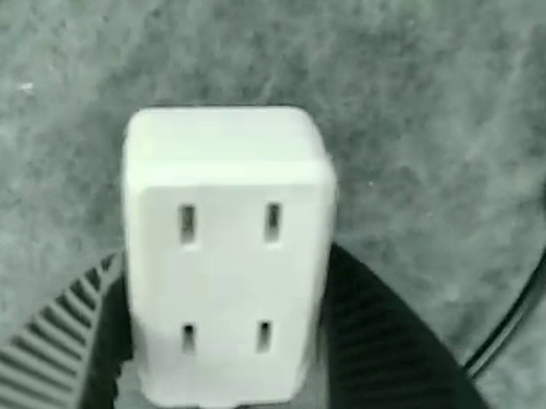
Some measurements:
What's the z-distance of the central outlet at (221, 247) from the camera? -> 9.7 cm
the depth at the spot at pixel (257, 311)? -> 10.5 cm
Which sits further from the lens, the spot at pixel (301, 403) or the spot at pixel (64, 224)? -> The spot at pixel (301, 403)
